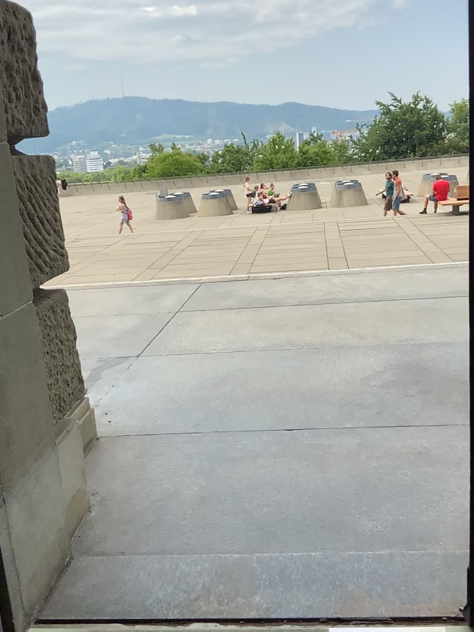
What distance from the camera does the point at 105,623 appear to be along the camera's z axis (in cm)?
205

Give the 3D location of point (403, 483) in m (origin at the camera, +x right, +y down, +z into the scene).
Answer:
(0.68, 0.69, 2.71)

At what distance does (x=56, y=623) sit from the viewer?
206 cm

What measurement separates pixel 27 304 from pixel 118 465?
1.18 metres

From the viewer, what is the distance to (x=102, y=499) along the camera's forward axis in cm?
279

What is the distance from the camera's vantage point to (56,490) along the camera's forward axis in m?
2.38

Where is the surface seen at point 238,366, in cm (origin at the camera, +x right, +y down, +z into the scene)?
(1, 34, 445)

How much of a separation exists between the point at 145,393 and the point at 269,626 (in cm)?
217

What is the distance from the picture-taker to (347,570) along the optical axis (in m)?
2.20

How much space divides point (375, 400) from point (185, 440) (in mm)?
1074

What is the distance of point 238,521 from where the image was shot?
257 cm

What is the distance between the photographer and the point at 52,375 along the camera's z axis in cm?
241

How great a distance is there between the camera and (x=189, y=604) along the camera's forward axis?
209 cm

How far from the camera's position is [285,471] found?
115 inches

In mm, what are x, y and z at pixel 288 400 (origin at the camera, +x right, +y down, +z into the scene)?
(293, 477, 3763)
